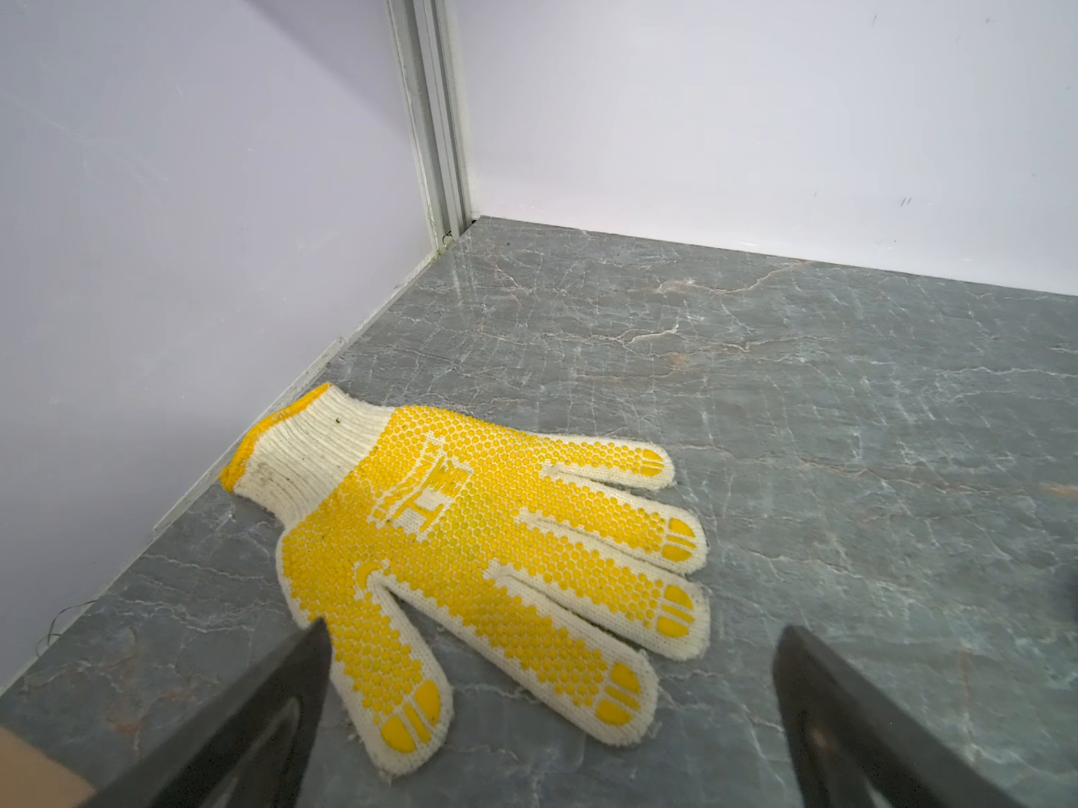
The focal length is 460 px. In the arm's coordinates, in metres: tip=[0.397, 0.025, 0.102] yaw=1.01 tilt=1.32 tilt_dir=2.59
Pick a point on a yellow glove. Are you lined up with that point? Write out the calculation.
Yellow glove: at (467, 559)
Spot straight below the gripper: (544, 773)
Gap right in the image ≈ -0.032 m
Gap up in the image ≈ 0.070 m
Image right, in the arm's axes = (cos(yaw), sin(yaw)) = (cos(1.01), sin(1.01)) = (0.532, 0.847)
Image up, in the arm's axes = (-sin(yaw), cos(yaw)) = (-0.847, 0.532)
Move = gap right × image right + gap up × image up = -0.032 × (0.532, 0.847) + 0.070 × (-0.847, 0.532) = (-0.076, 0.010) m
New position = tip + move = (0.397, 0.025) + (-0.076, 0.010) = (0.321, 0.035) m
Distance to move = √((-0.076)² + 0.010²) = 0.077 m
Lined up (within 0.02 m)? 0.077 ≥ 0.02, so no
